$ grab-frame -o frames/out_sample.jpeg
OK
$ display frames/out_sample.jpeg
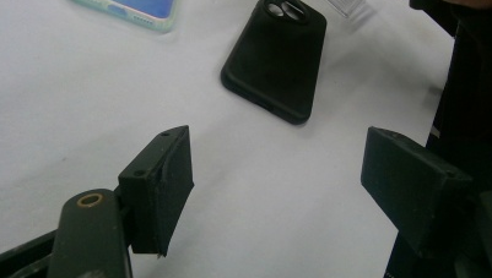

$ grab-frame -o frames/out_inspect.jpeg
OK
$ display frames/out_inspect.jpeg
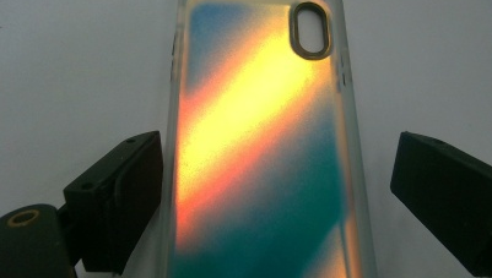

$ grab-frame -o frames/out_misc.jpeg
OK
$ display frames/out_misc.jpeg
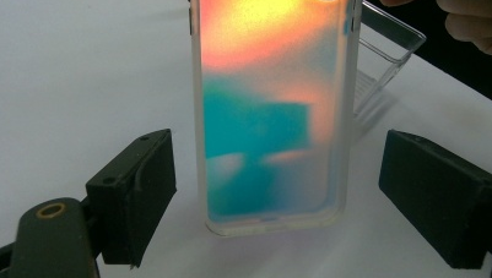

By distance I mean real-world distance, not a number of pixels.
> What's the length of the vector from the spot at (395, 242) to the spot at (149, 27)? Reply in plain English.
The distance is about 317 millimetres.
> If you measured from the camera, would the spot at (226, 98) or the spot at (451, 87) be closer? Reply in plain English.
The nearer one is the spot at (226, 98).
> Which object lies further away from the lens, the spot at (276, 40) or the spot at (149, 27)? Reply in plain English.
The spot at (149, 27) lies farther out.
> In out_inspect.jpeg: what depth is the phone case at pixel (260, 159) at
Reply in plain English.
106 millimetres or so.
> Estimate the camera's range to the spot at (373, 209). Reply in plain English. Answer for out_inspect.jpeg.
Around 105 millimetres.
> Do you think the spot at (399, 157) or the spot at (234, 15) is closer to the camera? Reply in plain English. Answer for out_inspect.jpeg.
The nearer one is the spot at (399, 157).
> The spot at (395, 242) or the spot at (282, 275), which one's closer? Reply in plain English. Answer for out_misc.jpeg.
Looks like the spot at (282, 275).
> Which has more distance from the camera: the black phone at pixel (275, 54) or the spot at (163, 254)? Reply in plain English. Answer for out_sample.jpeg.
The black phone at pixel (275, 54), by depth.
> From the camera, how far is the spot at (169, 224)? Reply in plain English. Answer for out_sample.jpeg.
79 millimetres from the camera.
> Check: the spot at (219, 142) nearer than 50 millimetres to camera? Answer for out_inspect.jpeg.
Nope.
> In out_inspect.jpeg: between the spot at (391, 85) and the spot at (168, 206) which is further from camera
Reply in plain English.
The spot at (391, 85) is farther.
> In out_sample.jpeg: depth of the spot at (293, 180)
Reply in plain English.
The depth is 185 millimetres.
